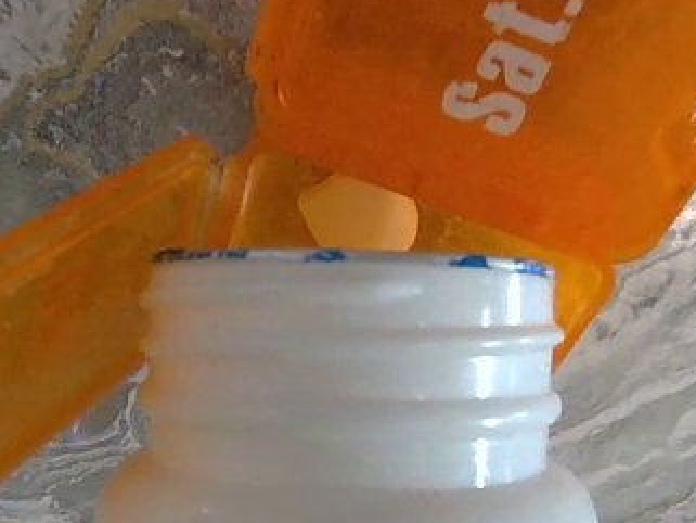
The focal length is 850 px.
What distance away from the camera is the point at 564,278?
0.088m

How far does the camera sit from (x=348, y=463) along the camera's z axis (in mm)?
66

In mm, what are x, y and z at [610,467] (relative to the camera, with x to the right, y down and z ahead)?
(40, 31, 128)

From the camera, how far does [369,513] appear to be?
64 millimetres

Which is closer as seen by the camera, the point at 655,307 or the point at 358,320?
the point at 358,320

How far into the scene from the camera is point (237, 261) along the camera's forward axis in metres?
0.067

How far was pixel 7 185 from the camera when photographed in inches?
4.38

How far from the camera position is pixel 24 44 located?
0.328 feet

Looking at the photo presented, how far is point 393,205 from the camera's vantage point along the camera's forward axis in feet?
0.288

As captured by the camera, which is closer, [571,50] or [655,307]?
[571,50]

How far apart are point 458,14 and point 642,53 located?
0.017m

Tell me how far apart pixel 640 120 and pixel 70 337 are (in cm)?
5.9

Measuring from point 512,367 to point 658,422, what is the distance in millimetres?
62

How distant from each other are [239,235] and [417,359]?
33mm

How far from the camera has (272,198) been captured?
0.298 feet

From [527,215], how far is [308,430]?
0.029 meters

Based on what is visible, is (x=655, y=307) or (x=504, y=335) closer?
(x=504, y=335)

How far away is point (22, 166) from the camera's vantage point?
4.31 inches

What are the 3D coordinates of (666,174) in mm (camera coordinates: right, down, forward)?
(27, -7, 73)

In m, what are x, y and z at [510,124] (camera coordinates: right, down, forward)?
(0.014, -0.012, 0.076)
